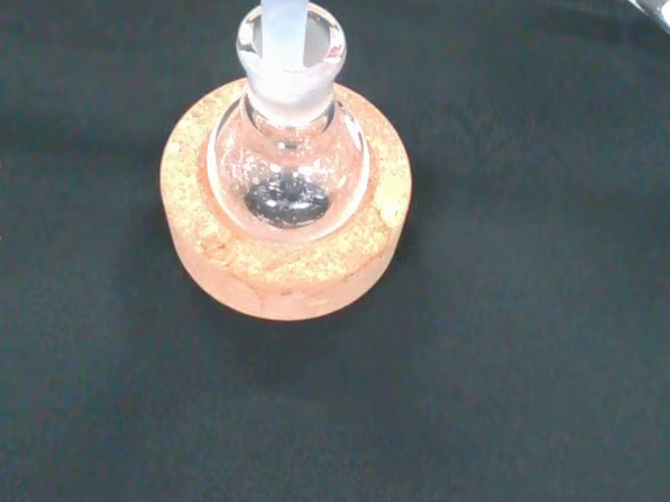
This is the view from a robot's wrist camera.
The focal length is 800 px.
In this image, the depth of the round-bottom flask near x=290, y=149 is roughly 23 cm.
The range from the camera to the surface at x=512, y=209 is 29 cm.
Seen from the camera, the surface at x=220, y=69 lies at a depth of 30 cm.
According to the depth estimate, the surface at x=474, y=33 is 32 cm from the camera.
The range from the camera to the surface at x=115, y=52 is 30 cm.
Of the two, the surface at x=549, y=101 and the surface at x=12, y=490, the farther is the surface at x=549, y=101.
